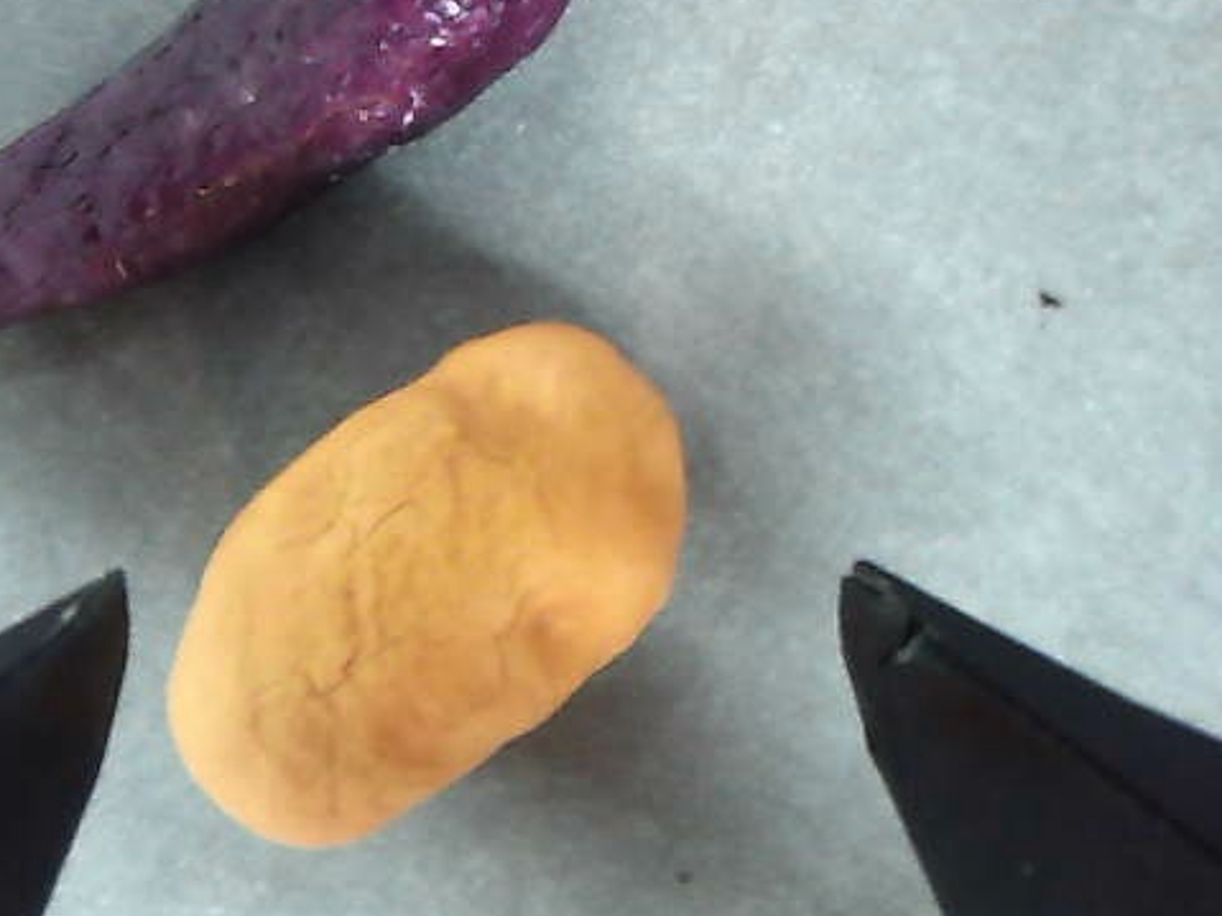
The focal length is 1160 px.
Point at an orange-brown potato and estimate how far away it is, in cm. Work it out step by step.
Location: (460, 554)
Edge pixels: (179, 750), (673, 414)
Apparent size = sqrt((673 - 179)**2 + (750 - 414)**2) = 597 px
Physical size ~ 9.1 cm
Depth = focal length * physical size / apparent size = 1160 * 9.1 / 597 = 17.7 cm
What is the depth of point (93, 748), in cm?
12.0
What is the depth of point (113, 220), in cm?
20.7
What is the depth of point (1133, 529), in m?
0.194
